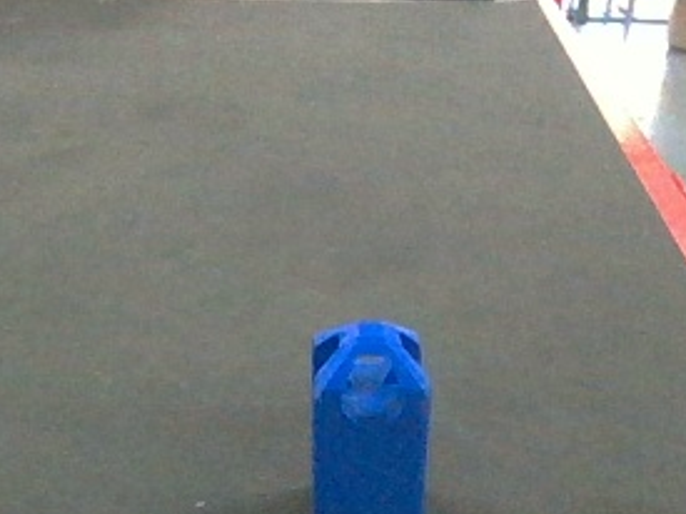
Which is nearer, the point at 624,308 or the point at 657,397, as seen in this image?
the point at 657,397

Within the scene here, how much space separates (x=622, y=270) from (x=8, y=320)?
0.41 m

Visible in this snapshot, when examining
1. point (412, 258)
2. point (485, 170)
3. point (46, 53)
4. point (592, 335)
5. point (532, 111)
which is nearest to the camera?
point (592, 335)

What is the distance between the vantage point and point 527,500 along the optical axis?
1.482 ft

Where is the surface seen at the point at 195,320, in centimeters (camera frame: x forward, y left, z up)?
(60.9, 9.0, -3.9)

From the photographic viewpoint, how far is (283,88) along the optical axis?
109.2 centimetres

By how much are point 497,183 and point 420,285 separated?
0.21 m

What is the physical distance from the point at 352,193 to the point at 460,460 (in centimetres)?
37.5

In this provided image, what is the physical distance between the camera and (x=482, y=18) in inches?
56.27

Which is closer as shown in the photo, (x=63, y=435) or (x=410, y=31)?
(x=63, y=435)

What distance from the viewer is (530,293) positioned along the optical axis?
26.04 inches

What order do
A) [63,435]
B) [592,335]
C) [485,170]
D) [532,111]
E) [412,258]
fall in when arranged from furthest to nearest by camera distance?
1. [532,111]
2. [485,170]
3. [412,258]
4. [592,335]
5. [63,435]

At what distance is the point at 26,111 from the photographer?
39.15 inches

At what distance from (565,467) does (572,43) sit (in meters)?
0.92

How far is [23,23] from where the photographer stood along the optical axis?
134.2 cm

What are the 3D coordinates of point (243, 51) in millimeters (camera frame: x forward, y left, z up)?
(1239, 121, 246)

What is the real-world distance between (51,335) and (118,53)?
69.4 centimetres

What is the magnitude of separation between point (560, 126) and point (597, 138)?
4.4 cm

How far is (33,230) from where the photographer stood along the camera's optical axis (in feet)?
2.40

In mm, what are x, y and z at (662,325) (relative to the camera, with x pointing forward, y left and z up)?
(623, -198, -43)

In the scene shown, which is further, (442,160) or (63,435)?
(442,160)

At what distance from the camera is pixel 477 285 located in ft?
2.19

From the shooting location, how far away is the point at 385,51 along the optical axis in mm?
1253
